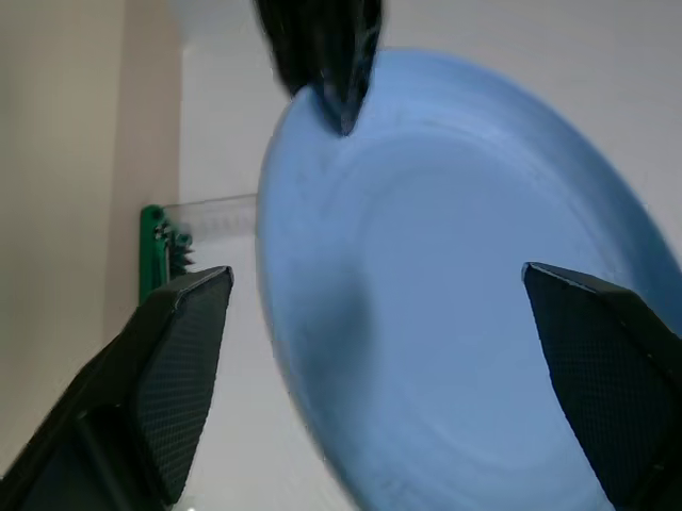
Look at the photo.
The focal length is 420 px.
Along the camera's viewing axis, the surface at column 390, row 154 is 0.166 m out.
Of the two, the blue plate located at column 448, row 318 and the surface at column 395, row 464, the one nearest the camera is the surface at column 395, row 464.
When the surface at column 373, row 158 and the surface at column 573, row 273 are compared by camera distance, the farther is the surface at column 373, row 158.
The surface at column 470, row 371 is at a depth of 0.140 m.
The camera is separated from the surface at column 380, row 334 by 0.133 m.
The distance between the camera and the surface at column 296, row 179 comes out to 0.132 m.
